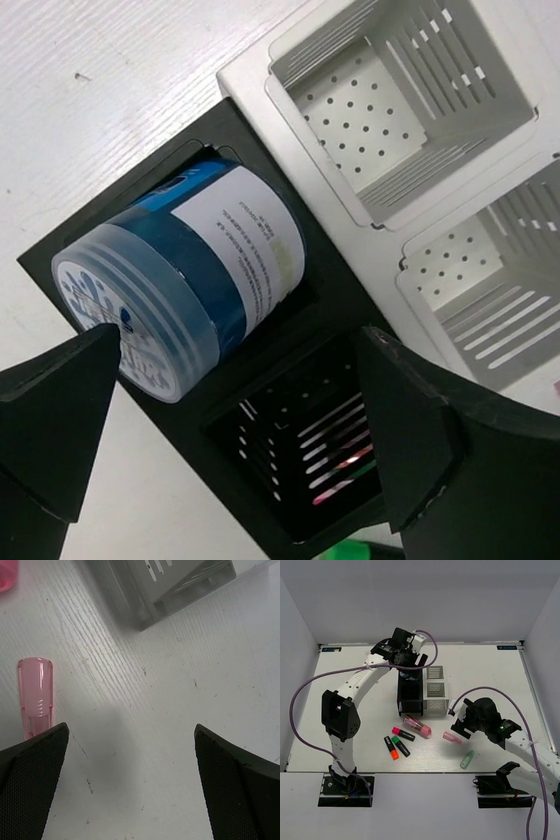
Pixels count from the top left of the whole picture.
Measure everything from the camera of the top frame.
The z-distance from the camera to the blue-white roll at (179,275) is 13.4cm.
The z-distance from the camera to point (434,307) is 30.7cm.
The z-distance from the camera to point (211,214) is 15.2cm.
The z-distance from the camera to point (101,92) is 28.7cm.
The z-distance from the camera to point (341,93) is 28.2cm.
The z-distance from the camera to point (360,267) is 18.9cm.
